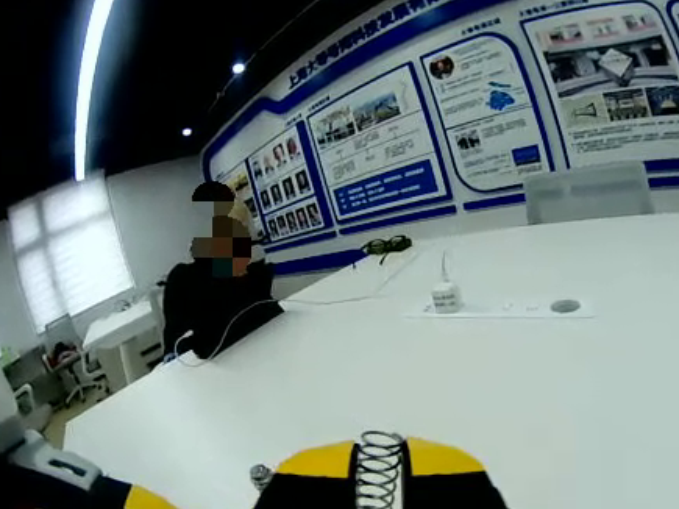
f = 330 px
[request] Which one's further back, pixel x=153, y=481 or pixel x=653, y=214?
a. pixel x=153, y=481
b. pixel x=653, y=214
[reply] b. pixel x=653, y=214
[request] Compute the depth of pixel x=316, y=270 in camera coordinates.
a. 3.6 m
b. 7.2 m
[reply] a. 3.6 m
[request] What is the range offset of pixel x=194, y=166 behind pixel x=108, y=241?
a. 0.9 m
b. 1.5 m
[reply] a. 0.9 m
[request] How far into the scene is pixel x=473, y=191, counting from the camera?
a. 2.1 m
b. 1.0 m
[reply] a. 2.1 m
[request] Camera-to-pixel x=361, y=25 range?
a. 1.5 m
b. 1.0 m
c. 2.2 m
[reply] c. 2.2 m
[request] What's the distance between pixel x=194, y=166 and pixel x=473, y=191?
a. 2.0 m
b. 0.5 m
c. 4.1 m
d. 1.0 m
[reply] c. 4.1 m
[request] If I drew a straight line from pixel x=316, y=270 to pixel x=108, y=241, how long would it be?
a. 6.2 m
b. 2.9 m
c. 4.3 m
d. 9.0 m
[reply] b. 2.9 m
